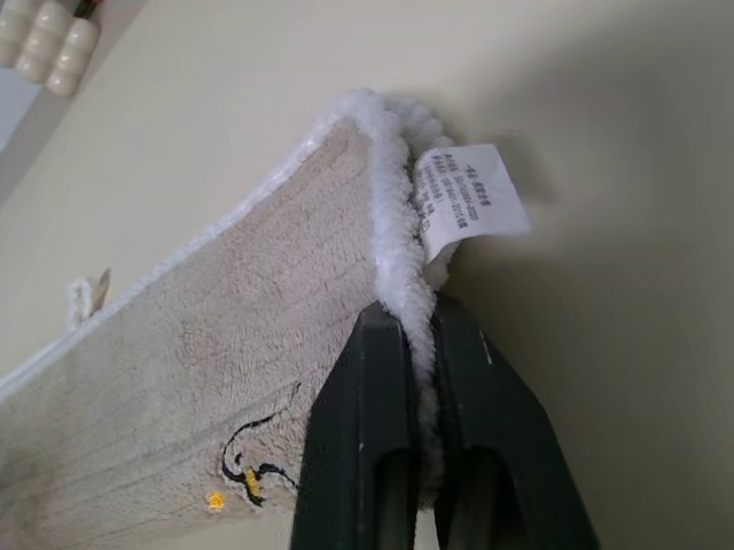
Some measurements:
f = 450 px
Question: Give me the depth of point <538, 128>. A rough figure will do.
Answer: approx. 9 cm

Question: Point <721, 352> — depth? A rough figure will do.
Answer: approx. 7 cm

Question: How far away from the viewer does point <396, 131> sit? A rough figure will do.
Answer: approx. 10 cm

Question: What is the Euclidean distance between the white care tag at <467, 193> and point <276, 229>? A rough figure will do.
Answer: approx. 6 cm

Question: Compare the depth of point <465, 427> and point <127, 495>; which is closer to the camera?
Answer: point <465, 427>

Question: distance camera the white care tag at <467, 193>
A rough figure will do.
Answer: approx. 8 cm

